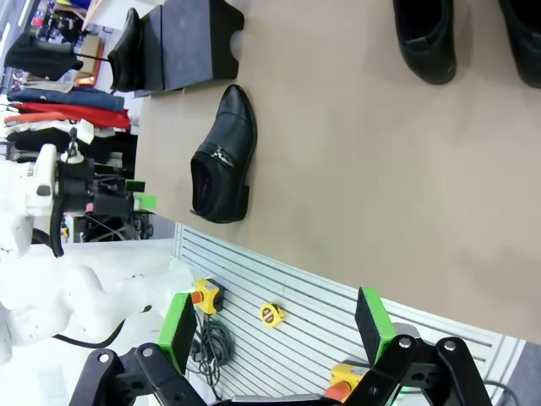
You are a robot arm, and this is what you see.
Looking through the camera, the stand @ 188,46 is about 0.609m away.
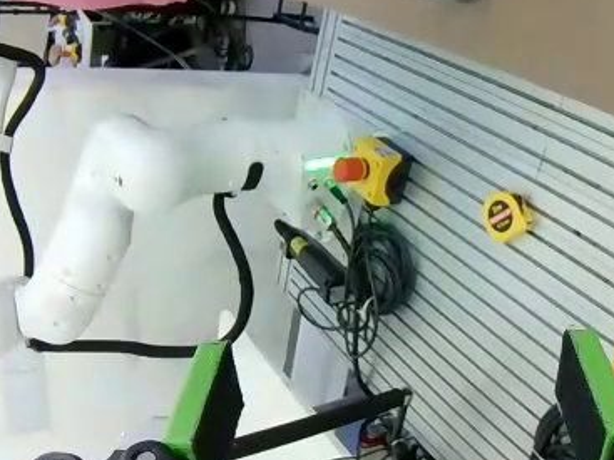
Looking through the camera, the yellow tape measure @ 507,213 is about 0.694m away.
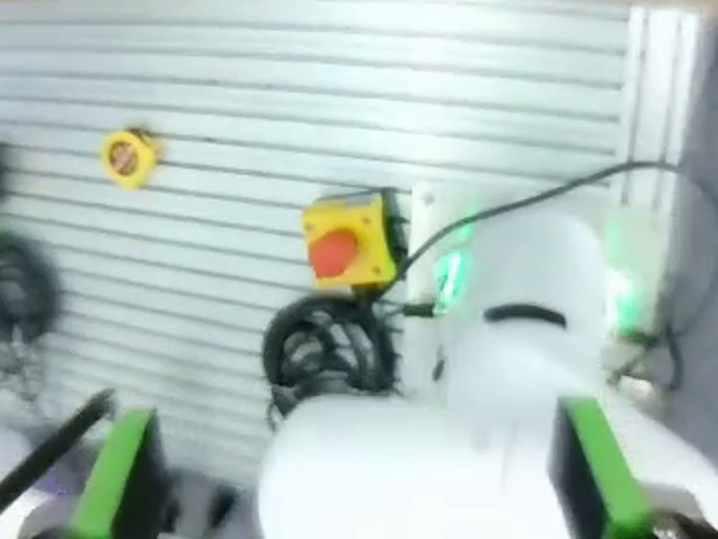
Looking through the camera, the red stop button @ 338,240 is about 0.640m away.
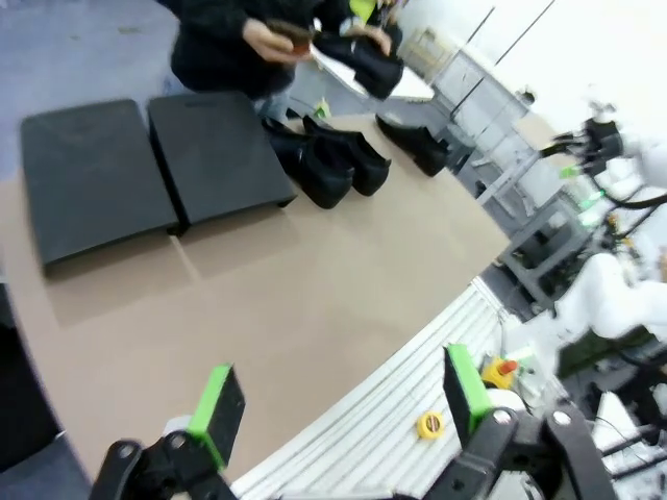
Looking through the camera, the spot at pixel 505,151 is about 3.377m away.
